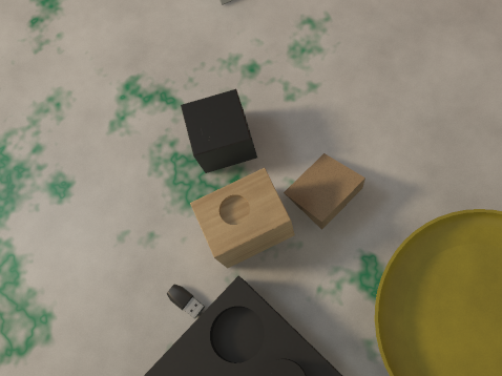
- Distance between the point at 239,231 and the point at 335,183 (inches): 3.6
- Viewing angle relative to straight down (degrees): 18
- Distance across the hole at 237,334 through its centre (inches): 1.6
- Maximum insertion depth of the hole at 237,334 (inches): 0.4
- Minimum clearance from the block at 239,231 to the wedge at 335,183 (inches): 0.3
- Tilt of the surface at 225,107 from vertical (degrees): 90
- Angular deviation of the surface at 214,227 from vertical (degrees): 90
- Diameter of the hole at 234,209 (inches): 0.9
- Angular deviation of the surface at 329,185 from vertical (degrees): 56
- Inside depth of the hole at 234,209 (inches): 0.2
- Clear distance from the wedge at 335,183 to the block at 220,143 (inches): 1.5
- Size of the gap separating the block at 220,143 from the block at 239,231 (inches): 1.2
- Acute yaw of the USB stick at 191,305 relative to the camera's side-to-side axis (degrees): 38
